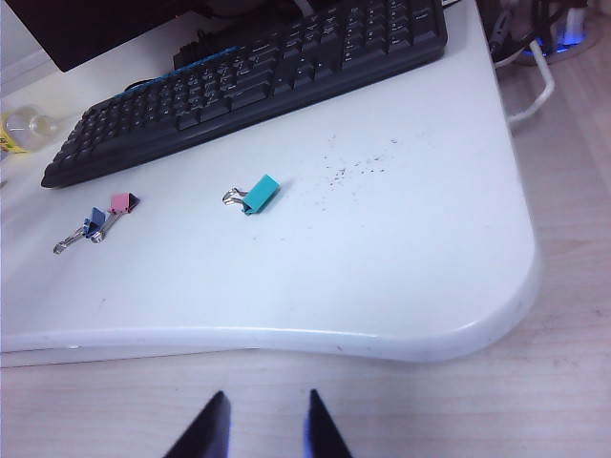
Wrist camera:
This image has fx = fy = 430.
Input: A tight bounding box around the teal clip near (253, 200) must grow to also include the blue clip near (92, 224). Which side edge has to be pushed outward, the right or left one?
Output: Left.
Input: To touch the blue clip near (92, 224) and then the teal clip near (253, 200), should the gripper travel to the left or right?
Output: Right.
